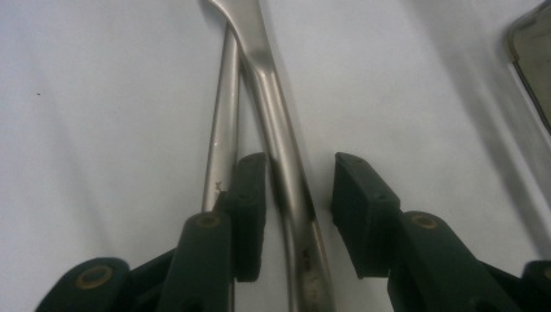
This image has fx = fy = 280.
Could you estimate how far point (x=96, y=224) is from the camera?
Estimated at 11.2 centimeters.
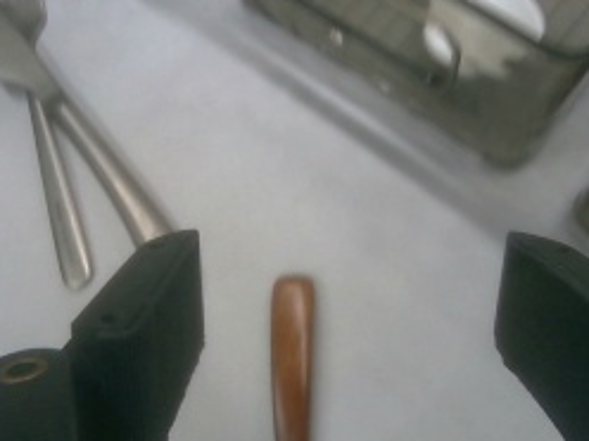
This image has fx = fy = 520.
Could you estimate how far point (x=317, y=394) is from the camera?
Estimated at 18.6 centimeters.
